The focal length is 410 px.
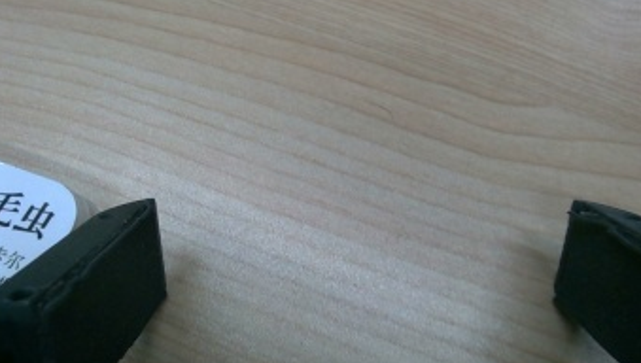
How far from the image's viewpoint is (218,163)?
0.11 m

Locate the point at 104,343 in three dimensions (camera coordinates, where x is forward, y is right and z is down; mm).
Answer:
(64, -34, 26)

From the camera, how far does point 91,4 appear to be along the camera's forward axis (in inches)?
5.27

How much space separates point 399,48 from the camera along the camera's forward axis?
0.12 metres

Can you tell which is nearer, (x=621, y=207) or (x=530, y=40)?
(x=621, y=207)

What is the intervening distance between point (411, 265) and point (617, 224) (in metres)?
0.04

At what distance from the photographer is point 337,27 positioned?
0.13m

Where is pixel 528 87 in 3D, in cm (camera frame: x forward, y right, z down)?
(11.9, 6.0, -2.7)

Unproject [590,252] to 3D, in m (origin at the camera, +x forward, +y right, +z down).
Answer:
(0.073, 0.049, 0.013)

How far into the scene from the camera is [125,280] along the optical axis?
69mm

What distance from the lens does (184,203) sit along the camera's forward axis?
0.342 feet

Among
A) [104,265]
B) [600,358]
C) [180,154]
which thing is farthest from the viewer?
[180,154]

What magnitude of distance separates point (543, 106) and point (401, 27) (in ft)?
0.16

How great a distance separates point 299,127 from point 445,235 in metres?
0.05

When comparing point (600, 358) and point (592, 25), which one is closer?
point (600, 358)

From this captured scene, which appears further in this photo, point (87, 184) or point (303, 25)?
point (303, 25)

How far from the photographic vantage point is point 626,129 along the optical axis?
0.369 ft

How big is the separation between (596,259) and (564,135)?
0.05 m

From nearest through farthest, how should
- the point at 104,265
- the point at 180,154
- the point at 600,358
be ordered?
1. the point at 104,265
2. the point at 600,358
3. the point at 180,154

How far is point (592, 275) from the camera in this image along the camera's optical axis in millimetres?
73

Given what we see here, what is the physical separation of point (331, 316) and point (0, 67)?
122 mm

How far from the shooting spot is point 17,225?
0.09 m

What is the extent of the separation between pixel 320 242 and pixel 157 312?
4.0 cm
